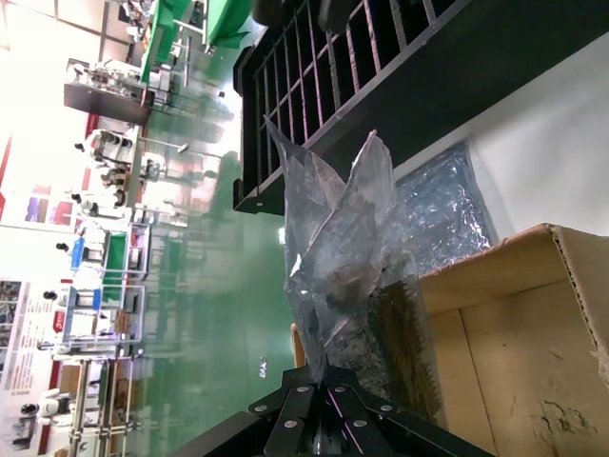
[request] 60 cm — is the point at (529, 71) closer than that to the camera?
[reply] yes
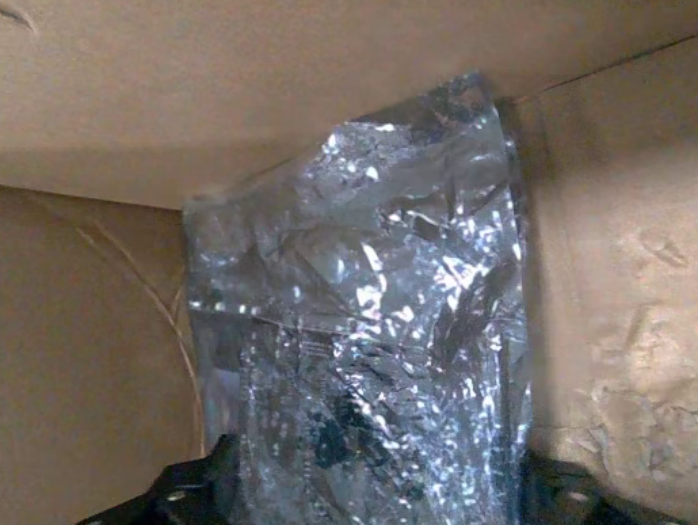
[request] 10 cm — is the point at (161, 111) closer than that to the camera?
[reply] no
